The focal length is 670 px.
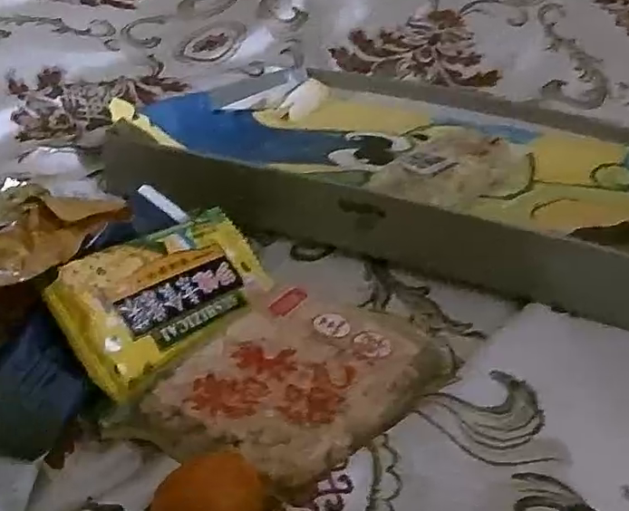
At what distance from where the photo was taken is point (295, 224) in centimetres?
33.6

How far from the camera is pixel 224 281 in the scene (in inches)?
11.38

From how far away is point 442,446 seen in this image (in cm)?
21.2

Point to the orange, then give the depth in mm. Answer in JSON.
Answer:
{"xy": [211, 504], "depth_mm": 181}

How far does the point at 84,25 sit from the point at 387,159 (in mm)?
350

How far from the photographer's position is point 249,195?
34.2 cm

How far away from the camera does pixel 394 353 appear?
0.842 ft

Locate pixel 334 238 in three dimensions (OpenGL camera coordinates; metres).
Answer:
(0.010, 0.008, -0.328)

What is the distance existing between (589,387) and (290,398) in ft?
0.387

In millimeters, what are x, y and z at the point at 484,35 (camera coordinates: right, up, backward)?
(171, 230, -659)

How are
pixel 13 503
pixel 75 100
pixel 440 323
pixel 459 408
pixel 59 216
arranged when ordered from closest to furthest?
pixel 13 503, pixel 459 408, pixel 59 216, pixel 440 323, pixel 75 100

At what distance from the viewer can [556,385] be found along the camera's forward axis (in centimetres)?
24.6

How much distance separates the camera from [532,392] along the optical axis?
0.241m

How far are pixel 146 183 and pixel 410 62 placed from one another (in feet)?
1.183

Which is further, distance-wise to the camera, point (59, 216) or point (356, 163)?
point (356, 163)

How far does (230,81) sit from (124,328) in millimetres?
354

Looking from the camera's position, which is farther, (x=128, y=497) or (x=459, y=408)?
(x=459, y=408)

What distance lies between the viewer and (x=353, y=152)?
1.541 ft
